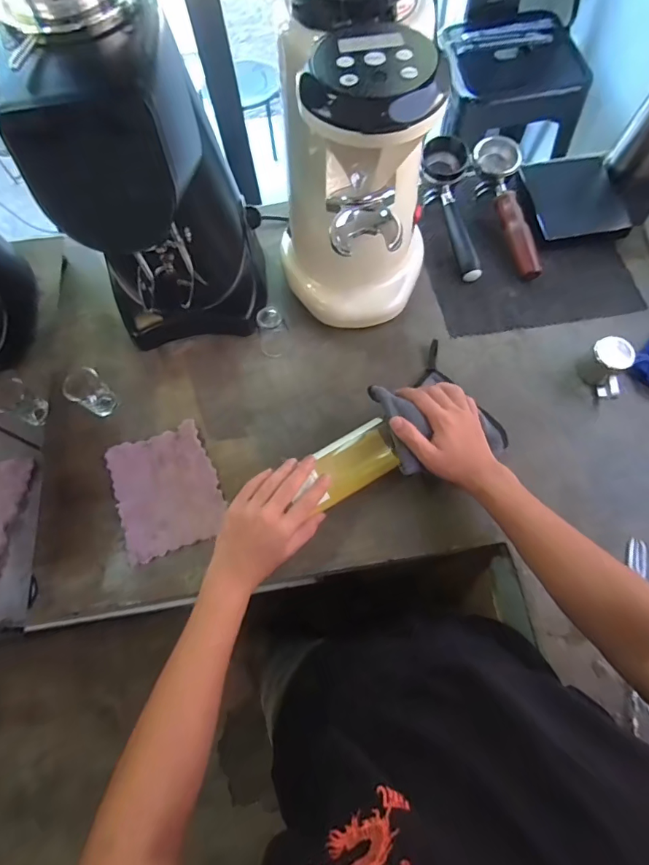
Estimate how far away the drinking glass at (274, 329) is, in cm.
62.1
